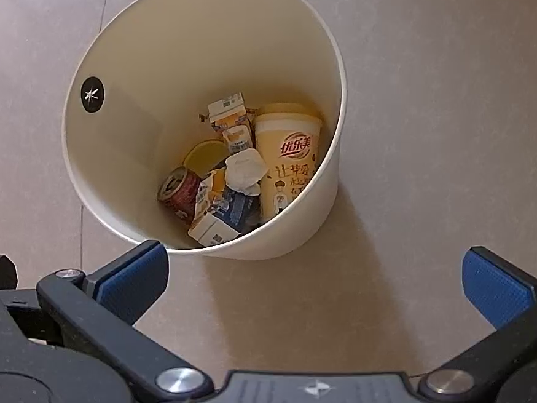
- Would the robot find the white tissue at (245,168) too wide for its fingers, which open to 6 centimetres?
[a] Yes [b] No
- b
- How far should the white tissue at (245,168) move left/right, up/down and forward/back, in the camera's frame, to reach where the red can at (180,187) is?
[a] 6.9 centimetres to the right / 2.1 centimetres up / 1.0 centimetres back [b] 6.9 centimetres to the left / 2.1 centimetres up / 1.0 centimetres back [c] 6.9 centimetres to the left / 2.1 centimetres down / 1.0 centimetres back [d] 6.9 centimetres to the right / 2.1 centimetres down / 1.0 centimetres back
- c
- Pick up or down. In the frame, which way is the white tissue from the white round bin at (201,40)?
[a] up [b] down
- b
